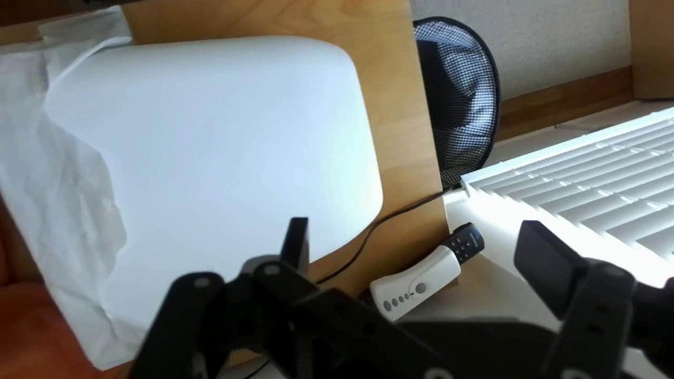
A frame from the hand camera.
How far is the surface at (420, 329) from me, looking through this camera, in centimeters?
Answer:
That's 9cm.
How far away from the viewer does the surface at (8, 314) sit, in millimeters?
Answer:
413mm or so.
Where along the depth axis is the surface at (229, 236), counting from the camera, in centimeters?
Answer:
Close to 34cm.
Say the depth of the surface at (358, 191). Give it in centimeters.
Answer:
Close to 39cm.
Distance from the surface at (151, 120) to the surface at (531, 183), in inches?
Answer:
Around 28in.
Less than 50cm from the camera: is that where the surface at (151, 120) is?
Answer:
yes
